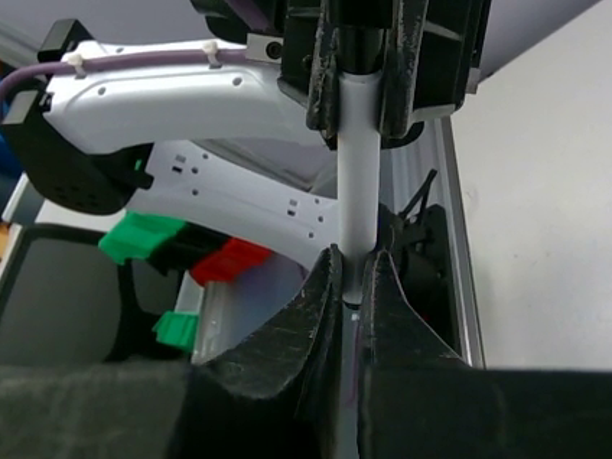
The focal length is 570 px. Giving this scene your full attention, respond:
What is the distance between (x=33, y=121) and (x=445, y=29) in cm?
30.0

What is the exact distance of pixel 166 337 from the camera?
153.2cm

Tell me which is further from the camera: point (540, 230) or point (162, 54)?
point (540, 230)

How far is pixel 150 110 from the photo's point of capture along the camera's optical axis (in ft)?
1.182

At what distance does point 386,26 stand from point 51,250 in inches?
63.42

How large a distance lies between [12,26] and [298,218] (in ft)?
1.533

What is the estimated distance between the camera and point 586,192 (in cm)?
52.0

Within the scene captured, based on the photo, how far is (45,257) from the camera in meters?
1.550

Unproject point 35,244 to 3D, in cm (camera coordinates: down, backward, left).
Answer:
(3.6, -155.0, 68.7)

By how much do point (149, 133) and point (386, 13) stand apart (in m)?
0.306

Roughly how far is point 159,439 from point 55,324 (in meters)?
1.607

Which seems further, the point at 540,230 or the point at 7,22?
the point at 7,22

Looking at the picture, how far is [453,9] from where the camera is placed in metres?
0.166

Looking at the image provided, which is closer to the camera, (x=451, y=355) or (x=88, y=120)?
(x=451, y=355)

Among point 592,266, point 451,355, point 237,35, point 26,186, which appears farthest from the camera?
point 26,186

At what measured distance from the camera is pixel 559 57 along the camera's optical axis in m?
0.613

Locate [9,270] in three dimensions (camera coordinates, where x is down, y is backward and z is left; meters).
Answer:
(0.098, -1.506, 0.727)

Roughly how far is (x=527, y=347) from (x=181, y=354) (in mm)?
1186

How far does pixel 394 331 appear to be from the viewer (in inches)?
3.57

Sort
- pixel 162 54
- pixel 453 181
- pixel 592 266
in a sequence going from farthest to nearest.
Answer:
1. pixel 453 181
2. pixel 592 266
3. pixel 162 54

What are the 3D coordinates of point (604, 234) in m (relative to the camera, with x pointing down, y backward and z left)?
(0.006, -0.491, -0.272)

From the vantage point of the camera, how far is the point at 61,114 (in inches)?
14.74

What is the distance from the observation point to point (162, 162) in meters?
0.467
